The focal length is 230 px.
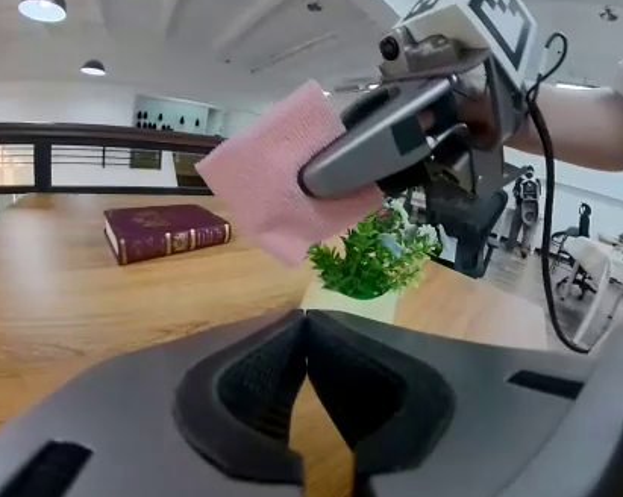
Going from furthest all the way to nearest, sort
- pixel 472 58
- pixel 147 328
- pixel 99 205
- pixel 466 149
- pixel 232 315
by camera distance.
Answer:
pixel 99 205 > pixel 232 315 > pixel 147 328 > pixel 466 149 > pixel 472 58

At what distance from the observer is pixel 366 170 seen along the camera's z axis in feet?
0.387

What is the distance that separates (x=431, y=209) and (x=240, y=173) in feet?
5.229

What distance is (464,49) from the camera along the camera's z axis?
86 millimetres

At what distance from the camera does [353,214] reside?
0.146 metres

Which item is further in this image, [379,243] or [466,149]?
[379,243]

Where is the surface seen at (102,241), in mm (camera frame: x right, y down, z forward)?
(-388, 6, 340)

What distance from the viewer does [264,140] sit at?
0.364 ft

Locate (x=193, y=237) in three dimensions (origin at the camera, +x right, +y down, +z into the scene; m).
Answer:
(-0.216, -0.015, 0.393)

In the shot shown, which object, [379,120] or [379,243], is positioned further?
[379,243]

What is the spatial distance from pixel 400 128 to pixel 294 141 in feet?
0.191

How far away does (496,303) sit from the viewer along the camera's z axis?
0.409 m

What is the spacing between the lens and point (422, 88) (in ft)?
0.322

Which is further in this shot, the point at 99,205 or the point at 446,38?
the point at 99,205

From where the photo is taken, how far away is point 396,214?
0.776ft

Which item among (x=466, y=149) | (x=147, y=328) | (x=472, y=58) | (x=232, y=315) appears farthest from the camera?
(x=232, y=315)

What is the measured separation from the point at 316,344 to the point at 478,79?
161mm

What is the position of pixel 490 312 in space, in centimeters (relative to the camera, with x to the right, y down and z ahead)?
(33.3, 13.5, 37.6)

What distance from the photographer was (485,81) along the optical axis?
87mm

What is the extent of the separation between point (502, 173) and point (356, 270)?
159 mm

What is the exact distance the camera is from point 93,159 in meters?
3.588

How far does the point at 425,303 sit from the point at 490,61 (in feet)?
1.242

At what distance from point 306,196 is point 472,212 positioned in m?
1.479
